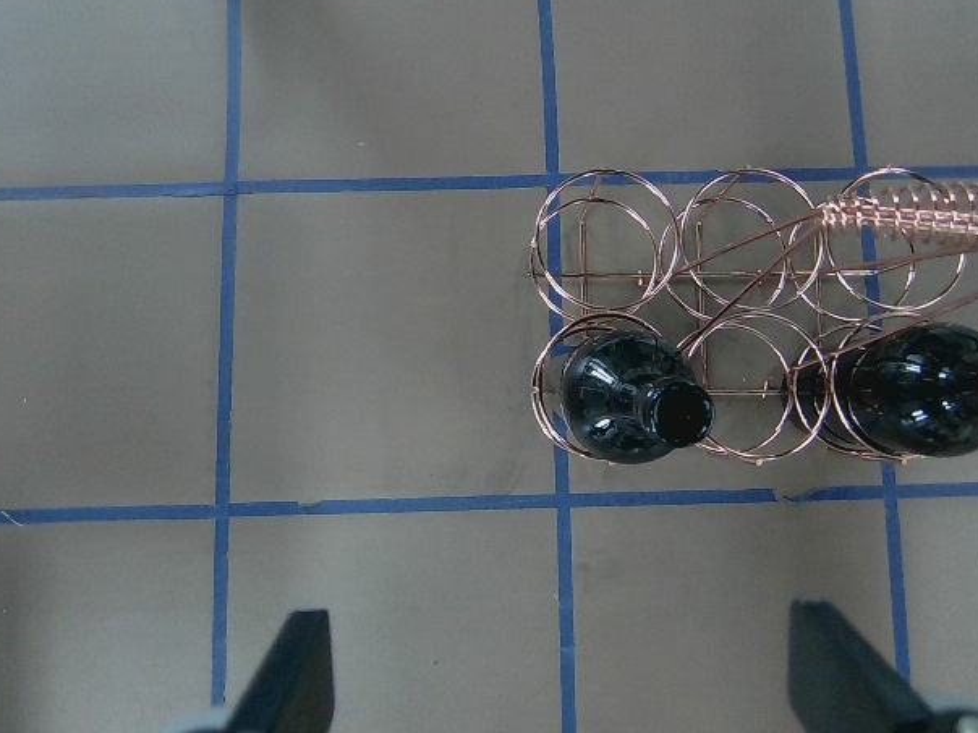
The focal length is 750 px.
[request] Give the pixel coordinates of the basket. Format: JSON
[reply] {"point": [933, 214]}
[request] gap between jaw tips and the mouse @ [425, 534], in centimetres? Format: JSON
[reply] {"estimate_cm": null}
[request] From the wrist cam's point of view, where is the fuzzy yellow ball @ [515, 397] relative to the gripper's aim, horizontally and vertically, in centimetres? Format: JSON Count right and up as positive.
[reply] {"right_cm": null, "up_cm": null}
